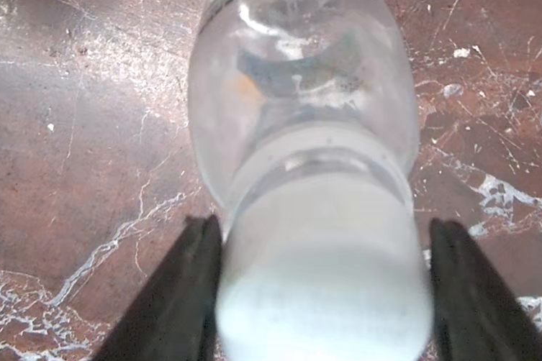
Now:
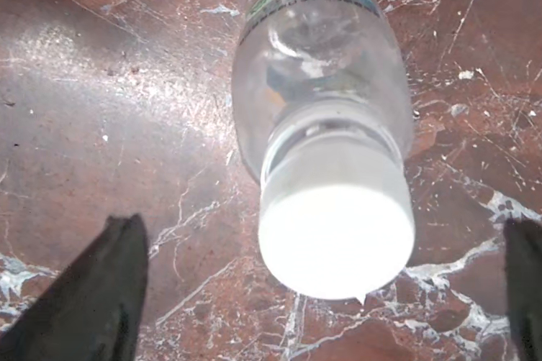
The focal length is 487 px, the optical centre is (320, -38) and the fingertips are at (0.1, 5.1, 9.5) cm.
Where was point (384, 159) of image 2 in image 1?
[382, 194]
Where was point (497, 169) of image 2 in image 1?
[491, 152]
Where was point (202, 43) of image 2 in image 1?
[162, 19]
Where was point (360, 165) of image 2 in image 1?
[354, 209]
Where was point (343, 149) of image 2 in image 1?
[333, 189]
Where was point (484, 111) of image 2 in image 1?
[480, 92]
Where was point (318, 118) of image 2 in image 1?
[302, 148]
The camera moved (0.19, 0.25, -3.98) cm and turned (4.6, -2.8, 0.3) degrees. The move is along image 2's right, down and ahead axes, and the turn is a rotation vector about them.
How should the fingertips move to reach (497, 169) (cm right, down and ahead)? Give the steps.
In image 1: (491, 152)
Lens distortion: small
Corrected for the turn = (491, 152) rotated by (-4.6, 2.8, -0.3) degrees = (526, 202)
Parallax in y = 202 − 169 = 33 px
Pixels from centre = 202 − (-38) = 240 px
Depth = (focal length × move down − pixels from centre × move ahead) ÷ parallax = (487 × 0.25 − 240 × (-3.98)) ÷ 33 = (121.75 − (-955.2)) ÷ 33 = 1076.95 ÷ 33 = 32.6 cm
Right of the camera ≈ 11.9 cm
Down from the camera ≈ 13.0 cm
From the fingertips = (right, down, depth) − fingertips = (11.9, 13.0, 32.6) − (0.1, 5.1, 9.5) = (11.8, 7.9, 23.1) cm
If I closed now, would that point be between the fingertips? no
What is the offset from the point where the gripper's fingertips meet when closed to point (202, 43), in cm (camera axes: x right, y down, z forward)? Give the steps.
In image 1: (162, 19)
Lens distortion: small, but non-square pixels can throw off triangulation
Estimated depth ≈ 28.7 cm
Right of the camera ≈ -7.0 cm
Down from the camera ≈ 4.4 cm
From the fingertips = (right, down, depth) − fingertips = (-7.0, 4.4, 28.7) − (0.1, 5.1, 9.5) = (-7.1, -0.7, 19.2) cm
If I closed now, would that point be between the fingertips? no
